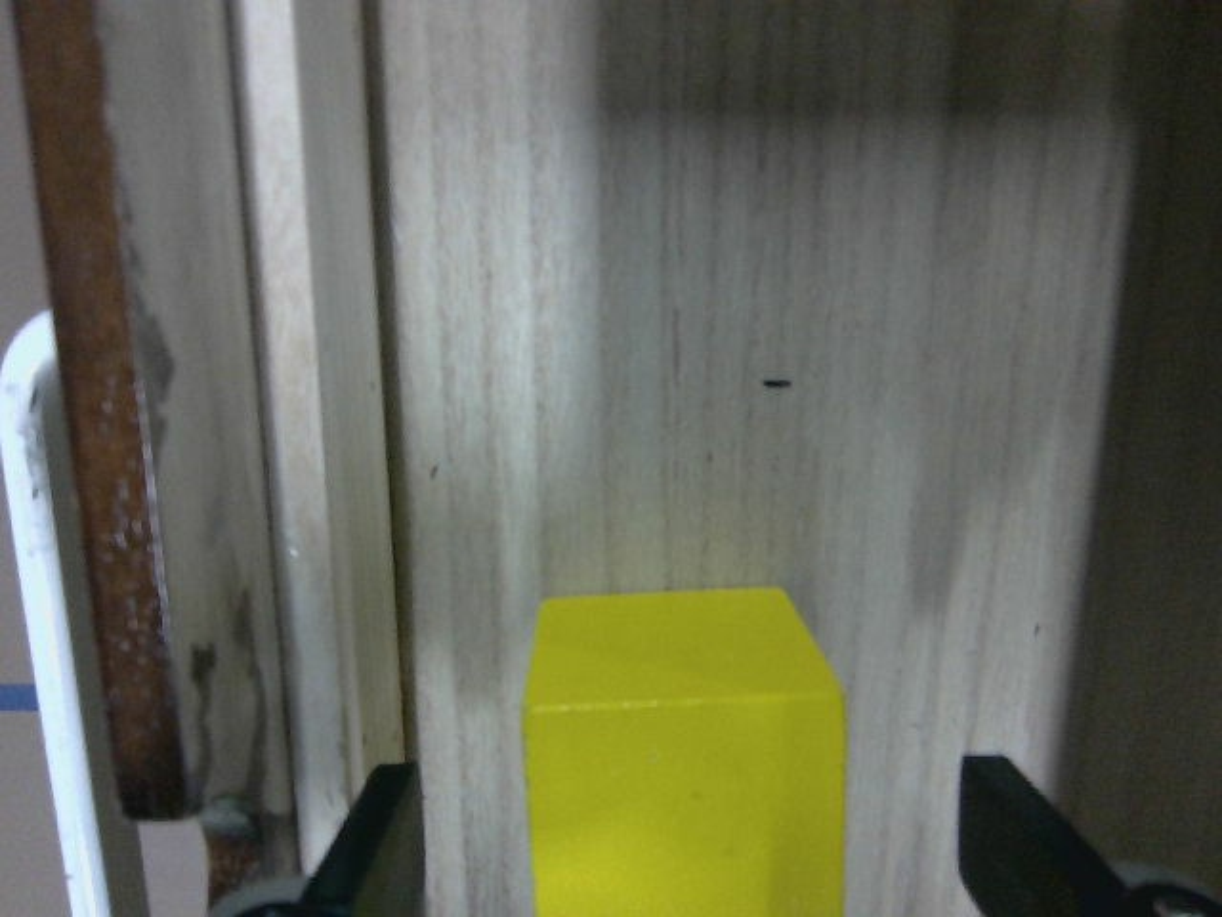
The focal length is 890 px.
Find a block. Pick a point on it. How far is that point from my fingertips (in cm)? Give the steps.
Where the fingertips would meet: pixel (684, 779), depth ~ 16.0 cm
Block: pixel (686, 755), depth ~ 13.4 cm
Ahead = object depth - fingertip depth = 13.4 - 16.0 = -2.6 cm
Right of the fingertips ~ -0.2 cm
Down from the fingertips ~ -1.3 cm
Straight-line distance = sqrt(ahead**2 + right**2 + down**2) = sqrt((-2.6)**2 + (-0.2)**2 + (-1.3)**2) = 2.9 cm
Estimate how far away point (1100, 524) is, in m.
0.180
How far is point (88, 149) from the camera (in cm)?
9.3
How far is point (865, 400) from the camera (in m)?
0.173
